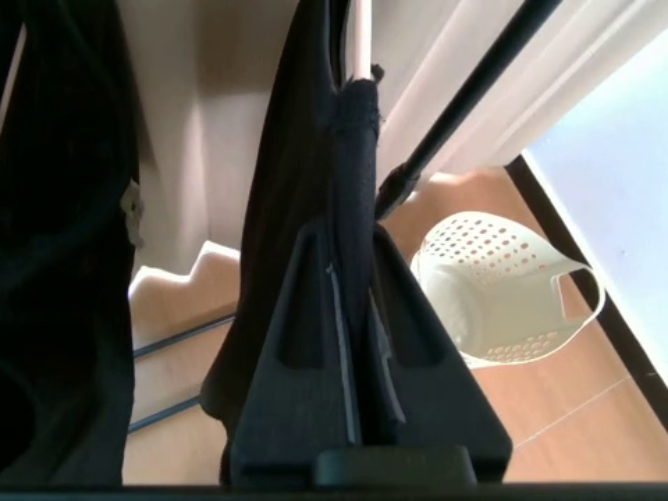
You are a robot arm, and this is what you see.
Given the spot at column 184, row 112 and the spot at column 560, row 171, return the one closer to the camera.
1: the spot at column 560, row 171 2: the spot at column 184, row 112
2
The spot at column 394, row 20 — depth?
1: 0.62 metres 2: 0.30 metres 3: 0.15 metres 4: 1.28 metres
1
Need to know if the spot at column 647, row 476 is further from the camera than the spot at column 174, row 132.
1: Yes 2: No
1
